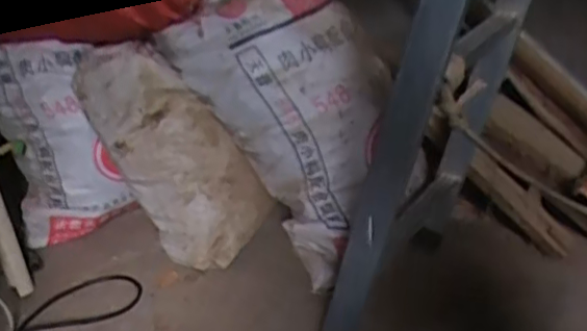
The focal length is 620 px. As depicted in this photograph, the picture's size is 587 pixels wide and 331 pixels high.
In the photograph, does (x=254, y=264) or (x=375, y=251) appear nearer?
(x=375, y=251)

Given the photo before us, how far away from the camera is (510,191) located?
4.221 feet

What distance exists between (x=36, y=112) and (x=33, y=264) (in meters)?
0.372

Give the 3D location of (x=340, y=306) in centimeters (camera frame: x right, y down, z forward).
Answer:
(8.4, 24.9, 109.1)

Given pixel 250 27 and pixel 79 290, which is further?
pixel 79 290

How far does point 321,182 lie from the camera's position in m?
1.241

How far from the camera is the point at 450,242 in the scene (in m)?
1.302

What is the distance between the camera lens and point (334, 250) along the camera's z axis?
1.307 metres

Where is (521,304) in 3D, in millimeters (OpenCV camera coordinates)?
(442, 269, 1197)

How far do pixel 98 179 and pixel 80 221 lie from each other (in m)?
0.127

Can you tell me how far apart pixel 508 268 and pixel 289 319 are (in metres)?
0.460

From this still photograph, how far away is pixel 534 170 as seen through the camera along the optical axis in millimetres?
1350

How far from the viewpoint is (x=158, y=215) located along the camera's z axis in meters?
1.431

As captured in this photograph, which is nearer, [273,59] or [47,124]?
[273,59]

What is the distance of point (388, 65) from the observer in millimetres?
1312

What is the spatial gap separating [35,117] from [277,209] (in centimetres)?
63.1

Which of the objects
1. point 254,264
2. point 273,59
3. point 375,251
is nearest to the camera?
point 375,251

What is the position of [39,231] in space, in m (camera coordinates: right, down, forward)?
(-0.659, 0.171, 1.601)

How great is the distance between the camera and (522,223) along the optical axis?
4.317 ft

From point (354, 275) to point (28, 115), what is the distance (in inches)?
36.67

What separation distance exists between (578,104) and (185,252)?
3.085 feet

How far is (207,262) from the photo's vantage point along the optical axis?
55.52 inches

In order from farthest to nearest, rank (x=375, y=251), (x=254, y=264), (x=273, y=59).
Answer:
(x=254, y=264) → (x=273, y=59) → (x=375, y=251)
